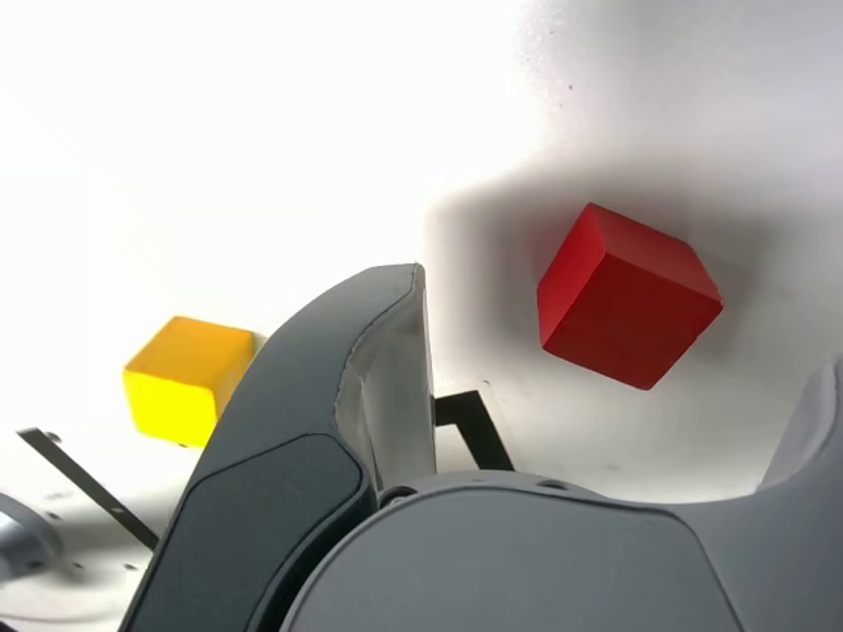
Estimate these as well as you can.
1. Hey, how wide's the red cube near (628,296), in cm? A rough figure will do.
Looks like 6 cm.
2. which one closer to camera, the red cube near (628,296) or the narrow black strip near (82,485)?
Going with the red cube.
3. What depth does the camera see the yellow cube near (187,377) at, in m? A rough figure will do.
0.21 m, roughly.
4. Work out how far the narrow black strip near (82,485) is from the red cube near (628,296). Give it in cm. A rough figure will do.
~36 cm
